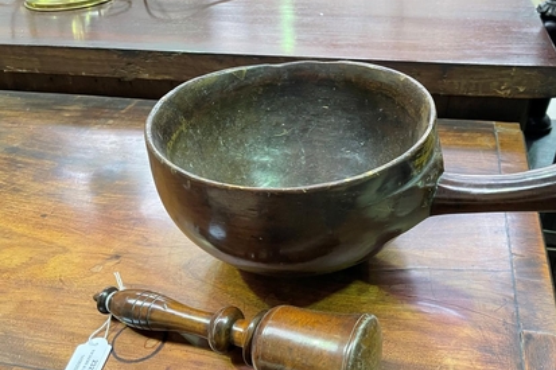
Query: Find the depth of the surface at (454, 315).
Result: 0.726 meters
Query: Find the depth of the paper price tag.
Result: 0.692 meters
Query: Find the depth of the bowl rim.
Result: 0.639 meters
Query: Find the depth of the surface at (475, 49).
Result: 1.024 meters
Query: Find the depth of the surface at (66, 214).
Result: 0.858 meters
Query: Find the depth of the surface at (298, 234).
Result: 0.650 meters
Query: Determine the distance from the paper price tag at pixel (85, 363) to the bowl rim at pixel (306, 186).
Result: 0.243 meters
